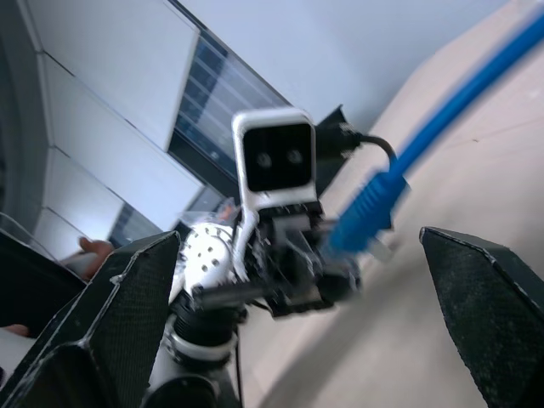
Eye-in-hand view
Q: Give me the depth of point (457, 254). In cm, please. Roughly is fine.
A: 8
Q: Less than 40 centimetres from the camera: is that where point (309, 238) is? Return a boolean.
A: true
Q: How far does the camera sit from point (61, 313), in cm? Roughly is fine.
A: 6
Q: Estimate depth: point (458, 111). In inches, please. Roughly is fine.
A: 4
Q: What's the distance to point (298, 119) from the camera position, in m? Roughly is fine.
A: 0.19
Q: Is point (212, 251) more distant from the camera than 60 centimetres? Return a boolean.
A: false
